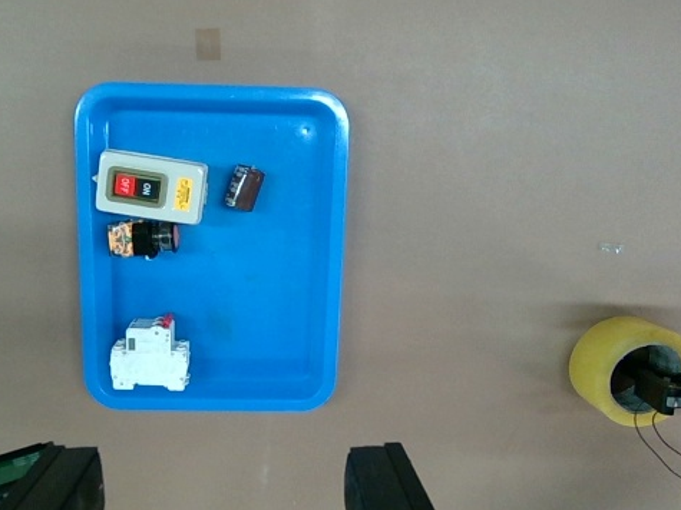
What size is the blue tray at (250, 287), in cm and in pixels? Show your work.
Real span ≈ 32.7 cm
Opposite edges: (205, 409), (212, 87)
Apparent span = √((212 − 205)² + (409 − 87)²) = 322 px
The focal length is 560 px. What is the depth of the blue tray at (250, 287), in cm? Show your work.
Depth = focal length × real span ÷ apparent span = 560 × 32.7 ÷ 322 = 56.9 cm
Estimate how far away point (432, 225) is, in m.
0.587
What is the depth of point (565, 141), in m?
0.572
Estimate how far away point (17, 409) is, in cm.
61.3
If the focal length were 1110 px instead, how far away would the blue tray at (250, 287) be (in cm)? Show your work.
Depth = focal length × real span ÷ apparent span = 1110 × 32.7 ÷ 322 = 112.7 cm
